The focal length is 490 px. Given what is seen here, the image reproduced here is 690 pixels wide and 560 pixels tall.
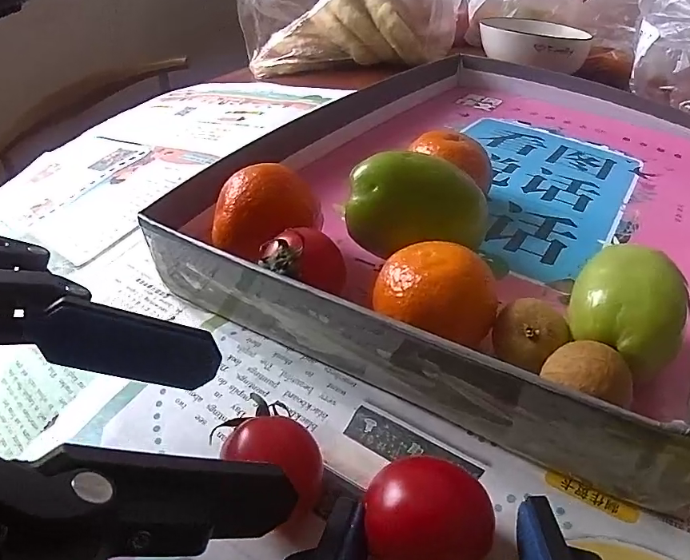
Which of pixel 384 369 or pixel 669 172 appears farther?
pixel 669 172

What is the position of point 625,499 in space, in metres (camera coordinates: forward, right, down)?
(0.112, 0.079, 0.061)

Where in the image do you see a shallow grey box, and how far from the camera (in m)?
(451,377), 0.126 m

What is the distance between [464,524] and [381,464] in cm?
4.6

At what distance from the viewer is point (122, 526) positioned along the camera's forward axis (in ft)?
0.214

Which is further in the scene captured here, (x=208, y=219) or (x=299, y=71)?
(x=299, y=71)

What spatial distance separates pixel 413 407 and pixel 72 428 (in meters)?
0.128

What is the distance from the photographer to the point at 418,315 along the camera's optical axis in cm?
13.6

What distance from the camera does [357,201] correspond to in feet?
0.567

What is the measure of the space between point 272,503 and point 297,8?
1.664ft

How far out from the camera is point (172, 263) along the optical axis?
0.193m

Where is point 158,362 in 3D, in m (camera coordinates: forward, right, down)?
(0.133, -0.054, 0.021)

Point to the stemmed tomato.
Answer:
(275, 453)

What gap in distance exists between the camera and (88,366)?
0.122 meters

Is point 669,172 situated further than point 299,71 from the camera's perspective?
No

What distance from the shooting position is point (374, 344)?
0.451 feet

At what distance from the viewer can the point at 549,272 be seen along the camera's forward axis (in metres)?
0.186

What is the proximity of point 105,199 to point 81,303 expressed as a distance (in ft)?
0.735

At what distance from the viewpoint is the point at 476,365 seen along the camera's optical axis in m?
0.116
